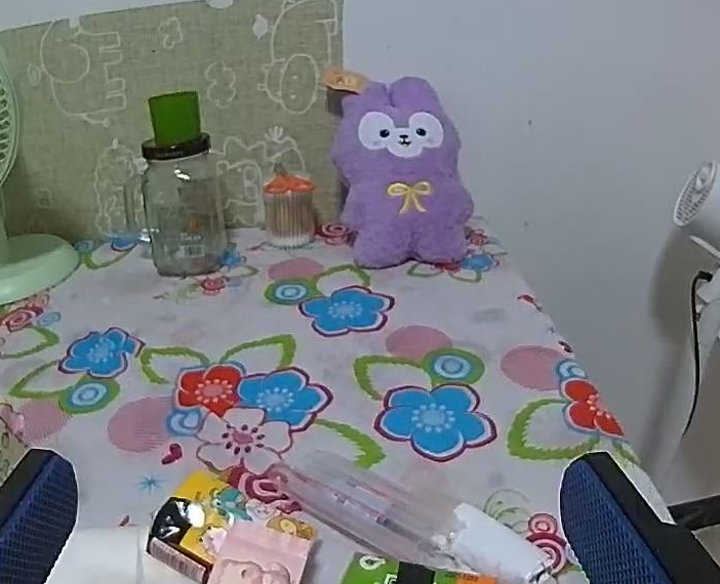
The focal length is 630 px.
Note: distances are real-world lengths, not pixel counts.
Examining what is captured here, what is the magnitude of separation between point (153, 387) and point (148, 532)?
0.178 meters

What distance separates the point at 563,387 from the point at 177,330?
0.329m

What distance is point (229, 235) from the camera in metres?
0.755

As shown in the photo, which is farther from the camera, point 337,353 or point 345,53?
point 345,53

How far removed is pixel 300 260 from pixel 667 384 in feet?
2.146

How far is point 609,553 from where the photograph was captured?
0.310ft

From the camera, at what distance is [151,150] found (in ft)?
1.939

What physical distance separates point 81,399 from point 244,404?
131mm

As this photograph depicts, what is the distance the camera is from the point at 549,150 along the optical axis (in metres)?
0.767

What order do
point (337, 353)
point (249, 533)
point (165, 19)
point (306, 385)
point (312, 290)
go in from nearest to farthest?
point (249, 533) < point (306, 385) < point (337, 353) < point (312, 290) < point (165, 19)

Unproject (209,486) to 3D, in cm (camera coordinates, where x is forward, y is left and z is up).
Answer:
(30.4, 7.5, -9.9)

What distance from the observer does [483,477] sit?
1.206 ft

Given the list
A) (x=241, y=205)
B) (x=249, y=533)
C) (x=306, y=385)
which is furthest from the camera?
(x=241, y=205)

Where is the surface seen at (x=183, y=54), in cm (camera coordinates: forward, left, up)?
(68.3, 20.4, 27.8)

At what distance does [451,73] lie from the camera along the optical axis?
718 millimetres

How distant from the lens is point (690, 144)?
0.775 metres

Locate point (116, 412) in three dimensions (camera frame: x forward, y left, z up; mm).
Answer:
(433, 177, -89)

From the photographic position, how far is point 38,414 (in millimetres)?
428

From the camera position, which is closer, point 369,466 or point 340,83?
point 369,466

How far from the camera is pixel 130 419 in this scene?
42.7 cm

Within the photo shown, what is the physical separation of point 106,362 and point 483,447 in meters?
0.312

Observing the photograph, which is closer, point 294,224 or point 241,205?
point 294,224

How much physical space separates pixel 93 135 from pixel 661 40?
0.735 metres
